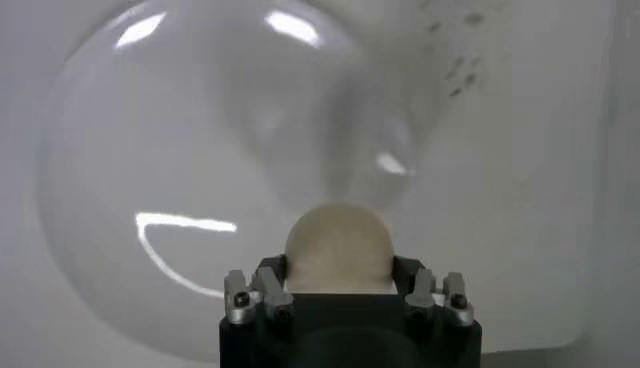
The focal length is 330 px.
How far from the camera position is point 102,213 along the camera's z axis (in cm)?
28.2

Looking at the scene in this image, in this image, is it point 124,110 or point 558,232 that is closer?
point 124,110

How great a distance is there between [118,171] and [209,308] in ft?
0.484

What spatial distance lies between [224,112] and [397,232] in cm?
19.5

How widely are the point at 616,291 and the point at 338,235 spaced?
0.314m

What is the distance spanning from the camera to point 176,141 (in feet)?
0.936

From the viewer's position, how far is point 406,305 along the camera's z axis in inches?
6.00

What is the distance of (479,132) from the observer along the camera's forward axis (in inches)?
12.38

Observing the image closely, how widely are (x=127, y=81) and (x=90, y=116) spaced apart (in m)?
0.042

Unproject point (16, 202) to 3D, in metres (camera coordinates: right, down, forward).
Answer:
(-0.268, 0.015, 0.284)

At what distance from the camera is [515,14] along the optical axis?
11.90 inches

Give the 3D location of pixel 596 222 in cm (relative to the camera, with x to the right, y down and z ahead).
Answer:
(28.4, 3.9, 33.8)

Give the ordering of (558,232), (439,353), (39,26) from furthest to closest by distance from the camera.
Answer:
(558,232) > (39,26) > (439,353)

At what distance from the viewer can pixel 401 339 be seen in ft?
0.437

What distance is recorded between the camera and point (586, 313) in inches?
13.83

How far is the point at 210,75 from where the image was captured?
0.914ft

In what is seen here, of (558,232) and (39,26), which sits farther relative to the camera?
(558,232)
